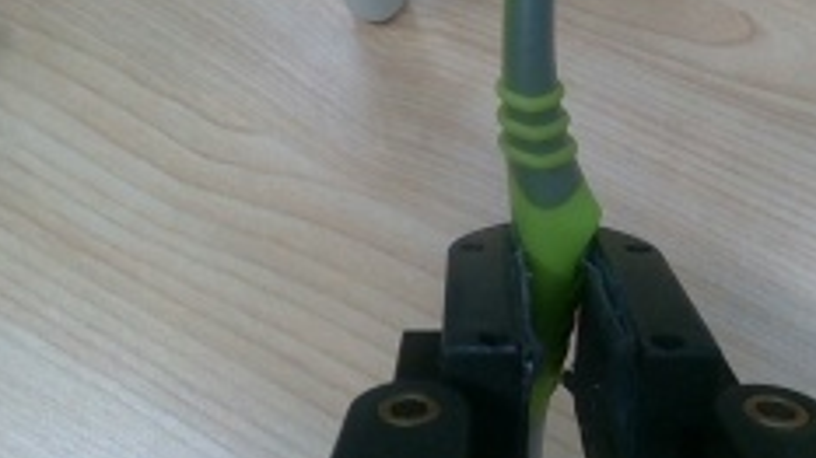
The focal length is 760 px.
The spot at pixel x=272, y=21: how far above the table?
It's 0 mm up.
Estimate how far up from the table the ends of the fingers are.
The tips are 81 mm up.
